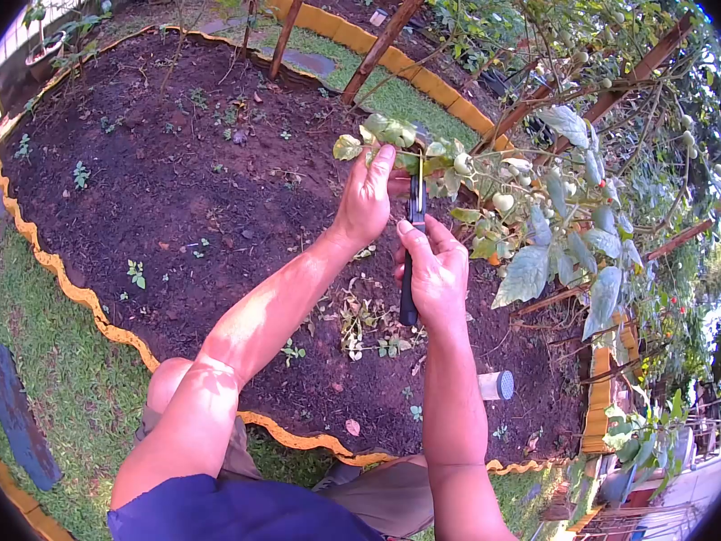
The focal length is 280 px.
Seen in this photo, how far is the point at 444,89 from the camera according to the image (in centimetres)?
136.9

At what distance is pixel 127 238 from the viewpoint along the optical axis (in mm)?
489

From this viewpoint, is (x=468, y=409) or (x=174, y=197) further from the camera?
(x=174, y=197)

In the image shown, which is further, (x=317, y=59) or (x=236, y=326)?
(x=317, y=59)

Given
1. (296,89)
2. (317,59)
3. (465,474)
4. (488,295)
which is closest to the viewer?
(465,474)

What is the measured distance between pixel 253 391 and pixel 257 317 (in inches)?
13.37

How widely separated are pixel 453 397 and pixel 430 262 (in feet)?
0.539

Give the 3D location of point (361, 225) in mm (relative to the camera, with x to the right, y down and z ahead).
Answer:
(1, -48, 295)

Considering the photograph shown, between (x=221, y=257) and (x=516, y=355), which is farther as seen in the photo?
(x=516, y=355)

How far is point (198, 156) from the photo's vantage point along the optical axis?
65.2cm

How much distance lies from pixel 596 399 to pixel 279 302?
2.687 meters

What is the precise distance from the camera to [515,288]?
136 mm

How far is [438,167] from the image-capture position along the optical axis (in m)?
0.285

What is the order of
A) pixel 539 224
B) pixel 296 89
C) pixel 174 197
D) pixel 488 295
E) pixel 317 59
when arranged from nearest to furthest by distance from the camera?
1. pixel 539 224
2. pixel 174 197
3. pixel 296 89
4. pixel 488 295
5. pixel 317 59

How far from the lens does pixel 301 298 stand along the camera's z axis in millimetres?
316

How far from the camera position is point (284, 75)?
0.815 meters

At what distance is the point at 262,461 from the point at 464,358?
65.7 cm

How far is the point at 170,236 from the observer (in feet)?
1.811

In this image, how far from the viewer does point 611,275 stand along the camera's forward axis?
10.5 cm

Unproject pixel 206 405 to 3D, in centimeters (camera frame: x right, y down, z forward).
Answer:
(-15.7, 13.8, 22.5)

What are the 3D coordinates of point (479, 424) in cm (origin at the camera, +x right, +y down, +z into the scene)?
(15.3, 19.9, 29.3)

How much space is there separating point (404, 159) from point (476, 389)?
0.287m

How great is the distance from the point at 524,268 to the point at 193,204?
0.711m
